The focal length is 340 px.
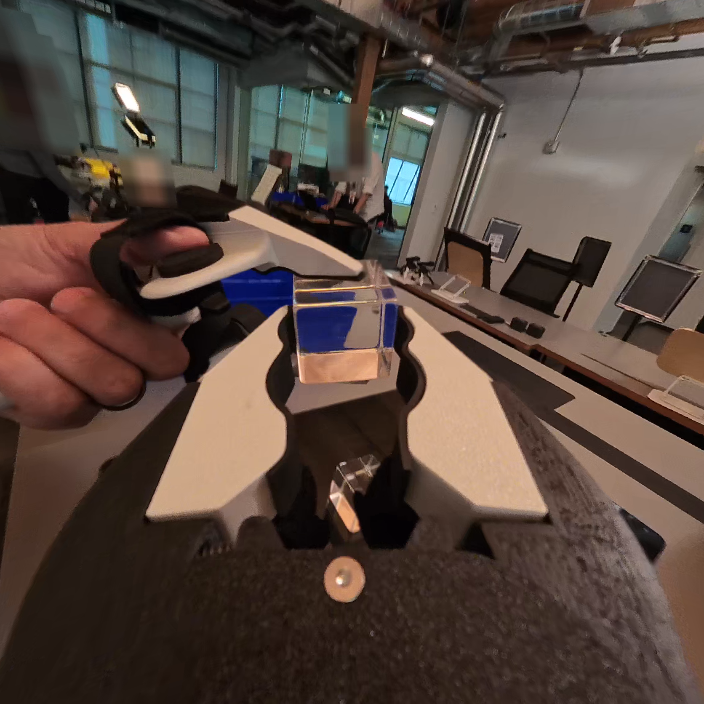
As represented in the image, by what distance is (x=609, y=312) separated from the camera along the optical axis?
4.209 meters

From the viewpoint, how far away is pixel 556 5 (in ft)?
8.589

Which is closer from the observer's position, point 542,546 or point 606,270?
point 542,546

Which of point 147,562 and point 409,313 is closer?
point 147,562

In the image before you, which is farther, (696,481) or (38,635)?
(696,481)

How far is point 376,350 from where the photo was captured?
136 mm

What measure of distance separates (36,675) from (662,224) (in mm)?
5373

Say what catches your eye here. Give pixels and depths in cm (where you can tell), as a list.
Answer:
- cube [344,330]: 13.1 cm
- blue bin [261,295]

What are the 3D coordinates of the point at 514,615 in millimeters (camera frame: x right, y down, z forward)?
(22, 35, 47)

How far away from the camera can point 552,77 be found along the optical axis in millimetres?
4093

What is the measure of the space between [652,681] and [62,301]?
0.200m

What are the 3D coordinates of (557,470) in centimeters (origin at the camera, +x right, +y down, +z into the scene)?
(4.2, 2.4, 7.0)

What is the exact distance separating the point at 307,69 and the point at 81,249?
20.425 ft

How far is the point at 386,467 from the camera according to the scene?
0.306 meters

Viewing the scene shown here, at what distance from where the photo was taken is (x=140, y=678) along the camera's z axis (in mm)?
42

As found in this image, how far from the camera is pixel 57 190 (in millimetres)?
2473

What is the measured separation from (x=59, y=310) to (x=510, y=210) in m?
5.542

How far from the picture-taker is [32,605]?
51 millimetres
